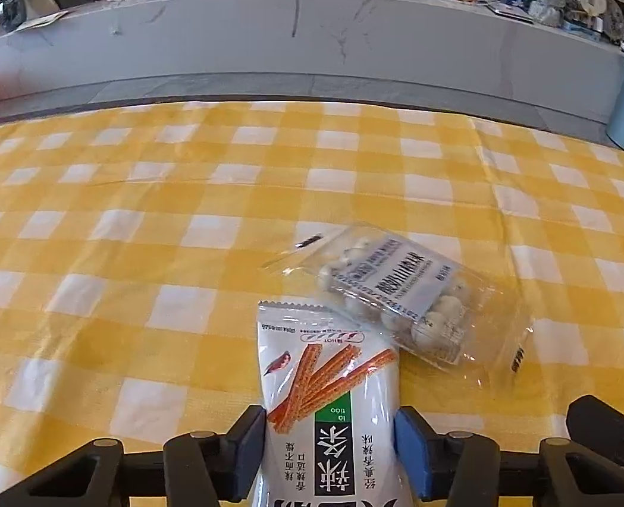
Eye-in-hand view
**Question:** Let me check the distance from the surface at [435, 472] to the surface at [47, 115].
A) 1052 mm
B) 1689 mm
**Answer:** B

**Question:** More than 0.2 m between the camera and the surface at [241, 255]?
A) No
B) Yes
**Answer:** B

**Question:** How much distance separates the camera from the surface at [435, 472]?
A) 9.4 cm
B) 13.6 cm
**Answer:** A

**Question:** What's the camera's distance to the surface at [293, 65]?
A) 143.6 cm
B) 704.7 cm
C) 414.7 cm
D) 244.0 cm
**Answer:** A

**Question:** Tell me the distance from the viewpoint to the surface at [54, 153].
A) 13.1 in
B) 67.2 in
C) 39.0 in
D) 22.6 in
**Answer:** A

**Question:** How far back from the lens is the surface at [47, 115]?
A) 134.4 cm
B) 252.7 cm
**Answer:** A

